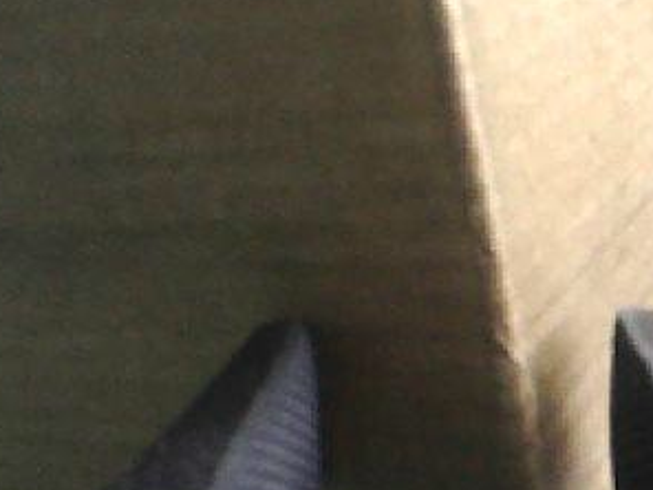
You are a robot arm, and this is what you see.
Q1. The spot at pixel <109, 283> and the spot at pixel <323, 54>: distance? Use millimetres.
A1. ~42 millimetres.

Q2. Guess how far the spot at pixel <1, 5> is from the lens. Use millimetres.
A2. ~120 millimetres.

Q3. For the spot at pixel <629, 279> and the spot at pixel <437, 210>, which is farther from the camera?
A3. The spot at pixel <629, 279>.

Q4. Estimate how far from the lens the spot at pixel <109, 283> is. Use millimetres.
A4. ~130 millimetres.

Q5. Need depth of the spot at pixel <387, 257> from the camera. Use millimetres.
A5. ~111 millimetres.

